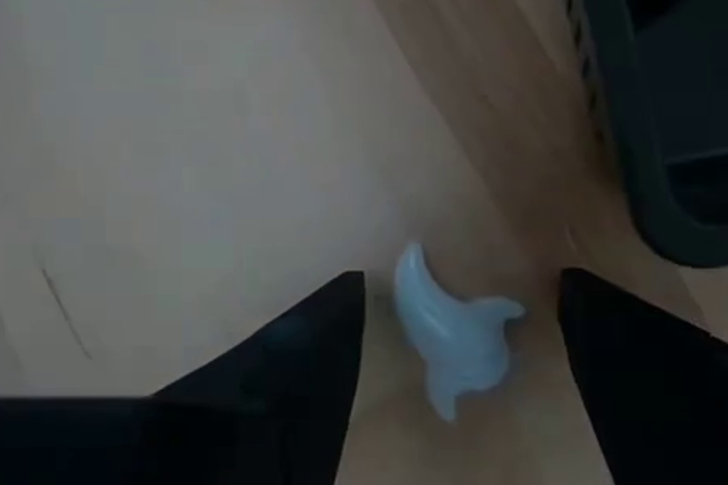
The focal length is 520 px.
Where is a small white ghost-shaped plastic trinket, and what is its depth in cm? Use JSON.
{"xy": [452, 329], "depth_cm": 10.9}
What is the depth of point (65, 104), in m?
0.121
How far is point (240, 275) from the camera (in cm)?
11.4
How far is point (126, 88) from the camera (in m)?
0.120
